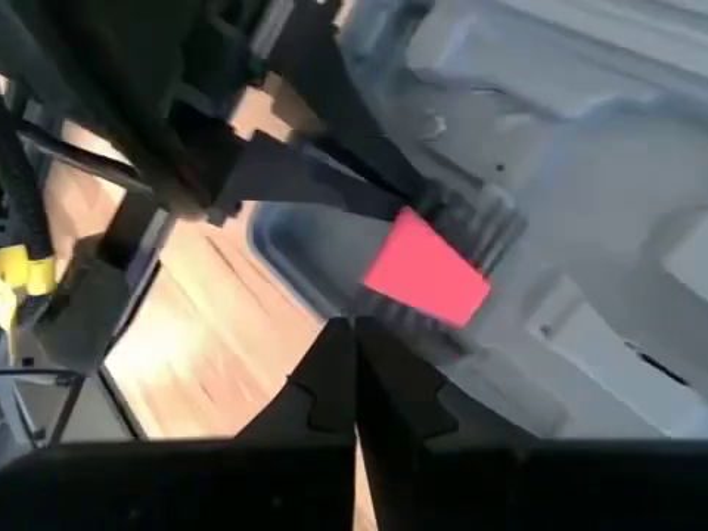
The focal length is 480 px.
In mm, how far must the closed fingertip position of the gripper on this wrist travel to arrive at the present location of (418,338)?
76

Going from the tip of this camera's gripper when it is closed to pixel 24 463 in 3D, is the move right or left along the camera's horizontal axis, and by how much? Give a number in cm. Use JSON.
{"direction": "left", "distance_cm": 2.5}

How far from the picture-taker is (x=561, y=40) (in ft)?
0.483

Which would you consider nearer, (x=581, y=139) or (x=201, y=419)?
(x=581, y=139)

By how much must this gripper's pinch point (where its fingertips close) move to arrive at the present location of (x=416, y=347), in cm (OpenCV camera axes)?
(2.2, 1.2, 7.3)

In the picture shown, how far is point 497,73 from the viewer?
0.161 meters

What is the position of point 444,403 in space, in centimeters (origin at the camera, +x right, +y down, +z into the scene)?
(1.3, 2.0, 6.9)

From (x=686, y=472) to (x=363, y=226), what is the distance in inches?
6.35

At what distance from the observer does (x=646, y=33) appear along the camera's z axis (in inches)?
5.46

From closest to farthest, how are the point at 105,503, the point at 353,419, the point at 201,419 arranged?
the point at 105,503
the point at 353,419
the point at 201,419

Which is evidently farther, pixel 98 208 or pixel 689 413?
pixel 98 208

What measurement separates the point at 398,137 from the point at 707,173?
0.314 ft

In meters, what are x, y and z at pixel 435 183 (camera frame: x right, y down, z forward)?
(0.029, -0.030, 0.177)

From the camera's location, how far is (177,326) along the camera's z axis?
26.2 cm

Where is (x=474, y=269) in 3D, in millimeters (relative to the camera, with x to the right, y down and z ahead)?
(41, 1, 167)

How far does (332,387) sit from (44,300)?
0.109 metres

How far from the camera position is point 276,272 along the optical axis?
20.9 cm

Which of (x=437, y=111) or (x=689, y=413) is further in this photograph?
(x=437, y=111)

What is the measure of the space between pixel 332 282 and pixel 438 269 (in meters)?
0.053

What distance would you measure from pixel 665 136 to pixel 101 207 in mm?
309

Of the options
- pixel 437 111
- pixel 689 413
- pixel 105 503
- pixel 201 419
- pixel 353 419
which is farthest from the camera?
pixel 201 419

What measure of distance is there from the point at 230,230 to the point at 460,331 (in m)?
0.126

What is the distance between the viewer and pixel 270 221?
0.707 ft

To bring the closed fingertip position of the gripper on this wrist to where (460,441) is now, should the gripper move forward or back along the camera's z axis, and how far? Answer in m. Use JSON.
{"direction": "back", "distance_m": 0.051}

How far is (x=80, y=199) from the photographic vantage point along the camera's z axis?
32.4 centimetres

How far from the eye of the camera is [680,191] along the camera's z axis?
5.45 inches

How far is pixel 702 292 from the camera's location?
0.446 ft
